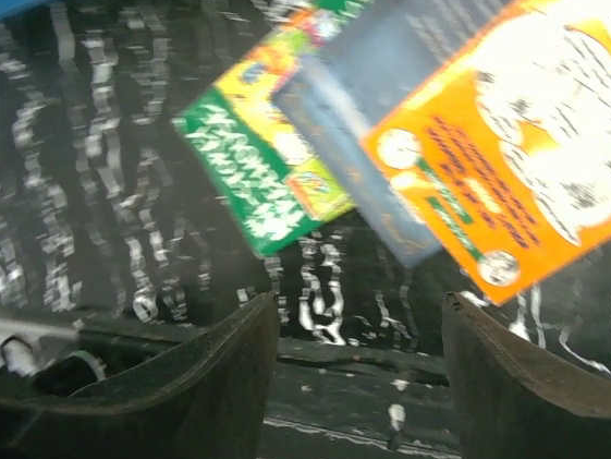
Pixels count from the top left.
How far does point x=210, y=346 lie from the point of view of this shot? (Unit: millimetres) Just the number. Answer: 101
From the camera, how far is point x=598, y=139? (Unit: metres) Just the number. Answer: 0.228
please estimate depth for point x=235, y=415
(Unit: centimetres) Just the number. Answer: 10.4
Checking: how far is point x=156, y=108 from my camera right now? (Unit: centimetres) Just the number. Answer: 44.2
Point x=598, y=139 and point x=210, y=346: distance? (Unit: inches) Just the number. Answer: 8.8
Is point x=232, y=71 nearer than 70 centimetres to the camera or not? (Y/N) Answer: Y
